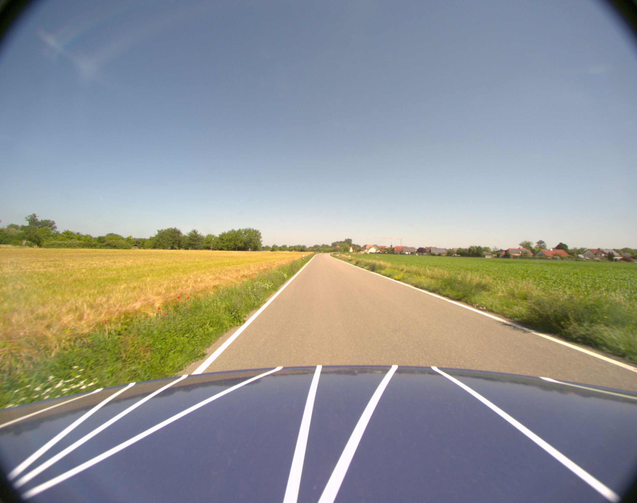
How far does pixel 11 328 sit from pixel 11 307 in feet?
10.5

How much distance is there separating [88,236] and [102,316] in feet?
349

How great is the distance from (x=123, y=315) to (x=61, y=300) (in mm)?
3781

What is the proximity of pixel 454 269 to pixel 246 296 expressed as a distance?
32.3 m

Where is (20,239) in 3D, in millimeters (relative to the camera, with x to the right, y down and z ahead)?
(-94264, -4511, 70403)

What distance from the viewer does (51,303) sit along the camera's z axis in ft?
20.0

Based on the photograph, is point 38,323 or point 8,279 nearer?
point 38,323

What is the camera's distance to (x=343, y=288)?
1022 centimetres

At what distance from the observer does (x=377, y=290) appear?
9364 millimetres

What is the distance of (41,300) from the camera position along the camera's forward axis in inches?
273

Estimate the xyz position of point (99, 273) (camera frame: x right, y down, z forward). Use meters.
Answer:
(-13.47, 1.20, 13.67)

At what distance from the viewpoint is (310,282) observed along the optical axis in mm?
12102

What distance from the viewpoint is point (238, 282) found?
954 cm

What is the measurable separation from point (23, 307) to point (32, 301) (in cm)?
99

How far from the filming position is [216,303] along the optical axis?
626 cm

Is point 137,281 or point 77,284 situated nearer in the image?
point 77,284

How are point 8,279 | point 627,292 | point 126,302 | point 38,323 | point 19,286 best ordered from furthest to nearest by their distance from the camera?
1. point 627,292
2. point 8,279
3. point 19,286
4. point 126,302
5. point 38,323

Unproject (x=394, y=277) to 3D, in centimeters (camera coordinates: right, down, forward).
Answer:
(428, 136, 1290)

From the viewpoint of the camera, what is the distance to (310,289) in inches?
389

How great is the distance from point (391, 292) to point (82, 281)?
535 inches

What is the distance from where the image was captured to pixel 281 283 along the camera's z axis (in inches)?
436

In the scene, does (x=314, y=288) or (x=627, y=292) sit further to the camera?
(x=627, y=292)

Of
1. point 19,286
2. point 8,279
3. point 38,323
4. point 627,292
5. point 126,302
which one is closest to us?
point 38,323
